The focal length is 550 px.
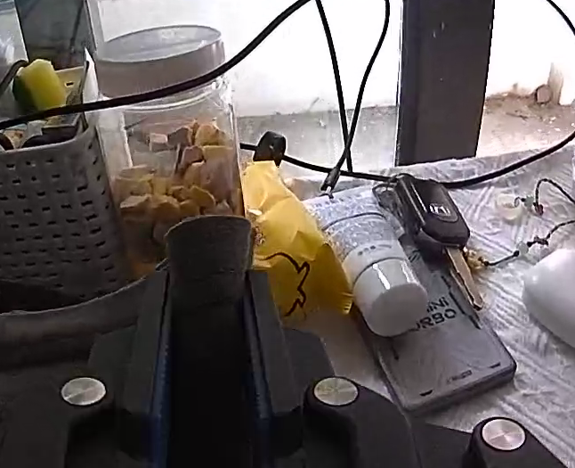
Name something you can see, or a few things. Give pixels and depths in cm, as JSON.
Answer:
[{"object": "white basket", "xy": [33, 218], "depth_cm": 26.2}, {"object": "snack jar", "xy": [175, 146], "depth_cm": 26.7}]

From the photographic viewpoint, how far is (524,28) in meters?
1.829

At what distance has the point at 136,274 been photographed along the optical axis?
0.996ft

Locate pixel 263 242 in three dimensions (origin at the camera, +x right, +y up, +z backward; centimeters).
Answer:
(-1.2, -0.5, -29.3)

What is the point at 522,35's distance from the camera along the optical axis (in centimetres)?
185.0

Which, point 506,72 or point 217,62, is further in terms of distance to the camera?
point 506,72

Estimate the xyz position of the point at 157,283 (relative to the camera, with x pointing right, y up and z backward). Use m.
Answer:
(-0.026, -0.010, -0.109)

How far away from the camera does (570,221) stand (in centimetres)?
33.1

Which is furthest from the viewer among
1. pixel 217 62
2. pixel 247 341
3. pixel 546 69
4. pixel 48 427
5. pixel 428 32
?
pixel 546 69

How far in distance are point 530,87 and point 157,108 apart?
2105 millimetres

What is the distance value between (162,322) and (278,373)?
0.96 inches

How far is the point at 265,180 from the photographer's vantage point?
1.153 feet

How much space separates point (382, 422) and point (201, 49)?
19.9 cm

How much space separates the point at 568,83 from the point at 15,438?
230.0 centimetres

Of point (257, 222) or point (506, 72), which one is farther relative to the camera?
point (506, 72)

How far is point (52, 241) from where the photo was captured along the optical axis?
0.274 meters

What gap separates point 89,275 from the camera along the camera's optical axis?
29.2 centimetres

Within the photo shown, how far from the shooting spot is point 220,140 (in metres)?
0.266
